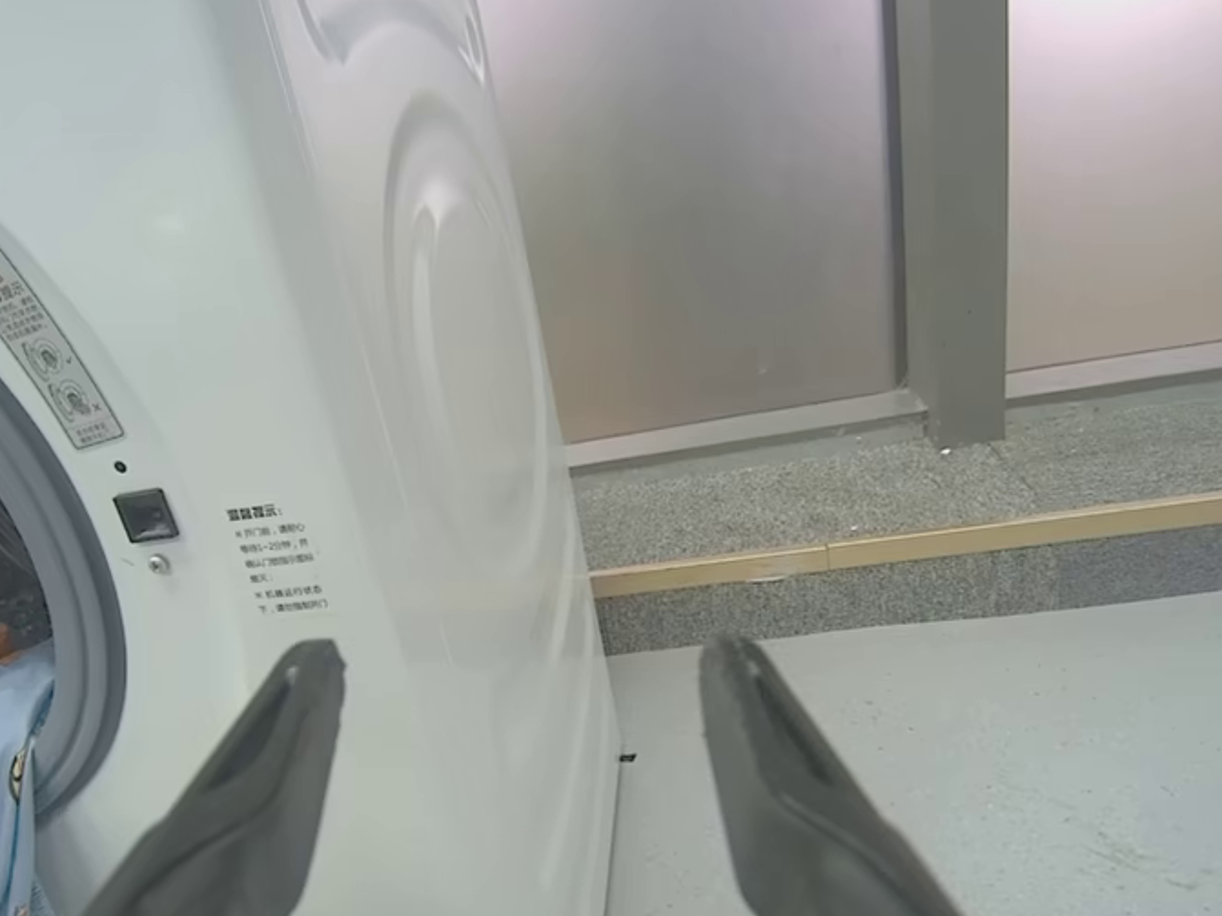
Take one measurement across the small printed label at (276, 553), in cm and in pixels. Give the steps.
Physical span ≈ 4.7 cm
Opposite edges: (263, 504), (294, 614)
Apparent span = sqrt((294 - 263)^2 + (614 - 504)^2) = 114 px
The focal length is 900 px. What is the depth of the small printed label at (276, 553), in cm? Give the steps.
Distance from the camera = focal length * physical span / apparent span = 900 * 4.7 / 114 = 37.1 cm
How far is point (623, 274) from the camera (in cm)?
122.2
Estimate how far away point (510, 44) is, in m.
1.106
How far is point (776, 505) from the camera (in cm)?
112.9
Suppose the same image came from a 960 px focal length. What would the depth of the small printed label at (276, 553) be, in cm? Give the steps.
Distance from the camera = focal length * physical span / apparent span = 960 * 4.7 / 114 = 39.6 cm
